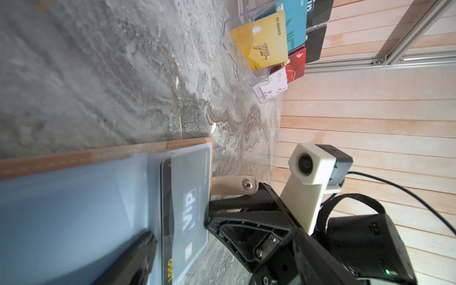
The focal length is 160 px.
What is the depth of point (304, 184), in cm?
15.9
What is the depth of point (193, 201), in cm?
12.7
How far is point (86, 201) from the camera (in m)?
0.066
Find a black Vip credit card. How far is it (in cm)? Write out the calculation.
Location: (186, 169)
Endpoints: (185, 154), (186, 267)
Apparent size = √((186 − 185)² + (267 − 154)²) = 113 px
Actual size ≈ 8.6 cm
Distance from the camera = focal length × actual size ÷ apparent size = 160 × 8.6 ÷ 113 = 12.2 cm
